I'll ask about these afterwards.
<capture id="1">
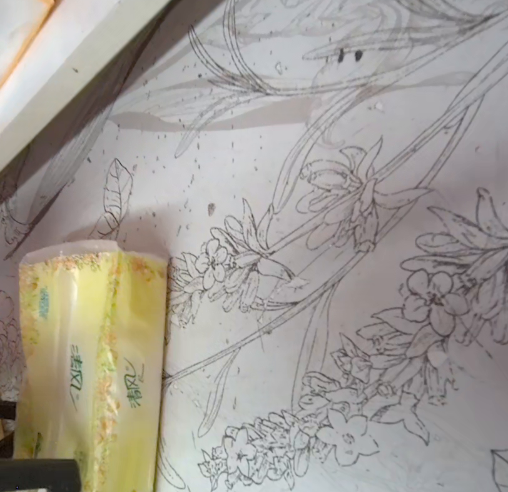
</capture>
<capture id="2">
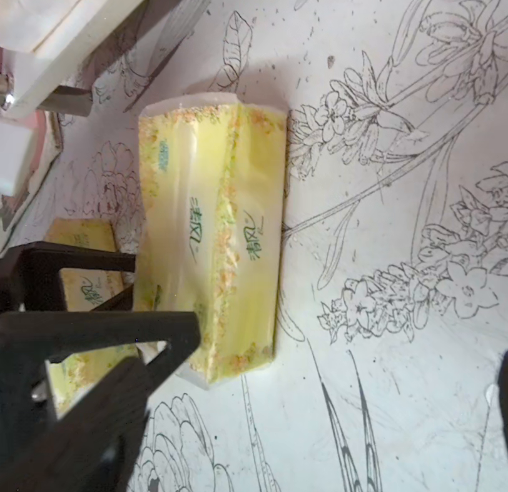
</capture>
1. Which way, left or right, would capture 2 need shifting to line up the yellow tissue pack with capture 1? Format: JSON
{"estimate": "left"}
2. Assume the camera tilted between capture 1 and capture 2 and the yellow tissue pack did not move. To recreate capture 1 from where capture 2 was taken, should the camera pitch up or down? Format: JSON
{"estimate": "up"}
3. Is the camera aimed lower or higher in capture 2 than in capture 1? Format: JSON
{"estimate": "lower"}
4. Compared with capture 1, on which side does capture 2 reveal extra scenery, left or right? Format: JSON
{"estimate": "left"}
